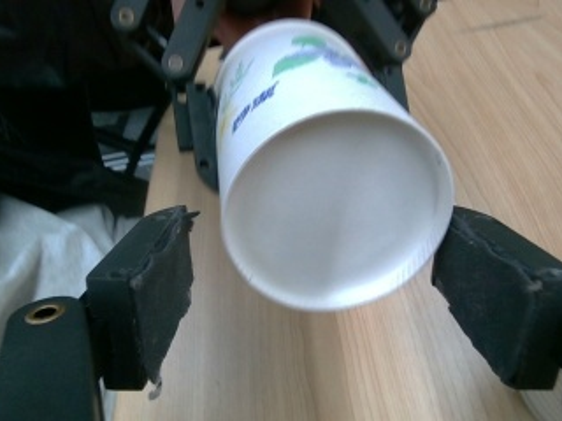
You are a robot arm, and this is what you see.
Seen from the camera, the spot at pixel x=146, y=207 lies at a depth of 31.1 cm.
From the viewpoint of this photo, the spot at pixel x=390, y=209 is 9.4 cm away.
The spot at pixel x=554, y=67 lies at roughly 33.1 cm from the camera.
